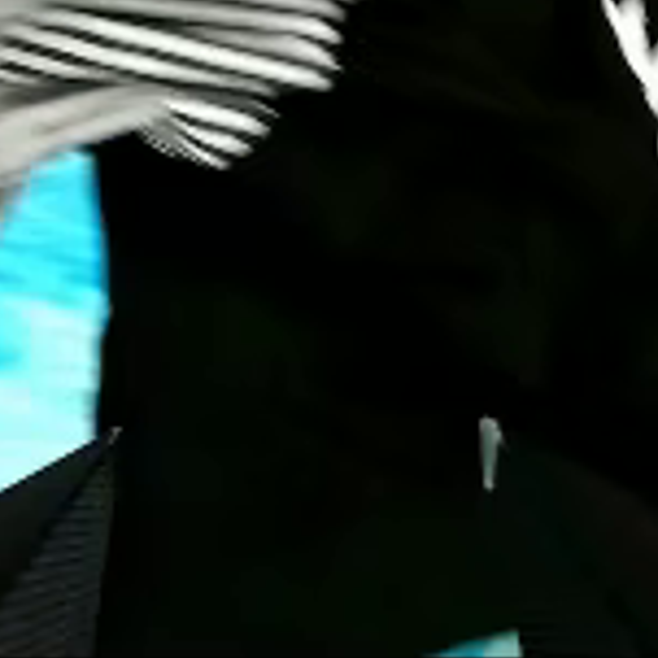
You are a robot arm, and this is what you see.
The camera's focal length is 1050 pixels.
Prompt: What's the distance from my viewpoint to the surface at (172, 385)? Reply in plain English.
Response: 36.2 cm.

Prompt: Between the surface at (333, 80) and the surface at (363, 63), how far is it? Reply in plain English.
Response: Best guess: 1.4 cm.

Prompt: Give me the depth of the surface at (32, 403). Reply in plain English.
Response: The surface at (32, 403) sits about 35.0 cm away.

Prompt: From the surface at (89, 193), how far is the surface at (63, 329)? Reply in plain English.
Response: It comes to 4.8 cm.

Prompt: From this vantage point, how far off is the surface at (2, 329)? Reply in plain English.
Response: The camera is 34.6 cm from the surface at (2, 329).

